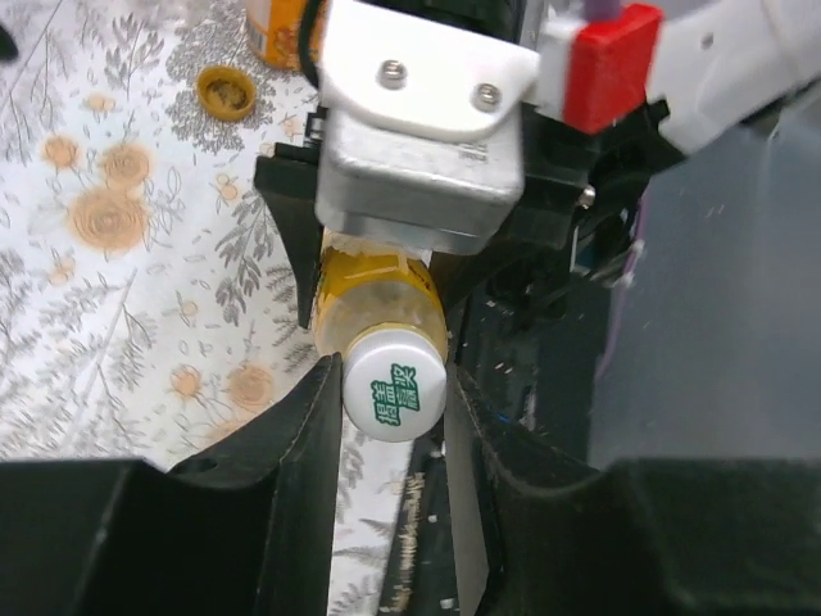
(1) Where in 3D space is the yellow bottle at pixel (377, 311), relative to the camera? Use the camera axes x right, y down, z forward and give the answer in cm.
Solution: (-0.8, 0.0, 16.7)
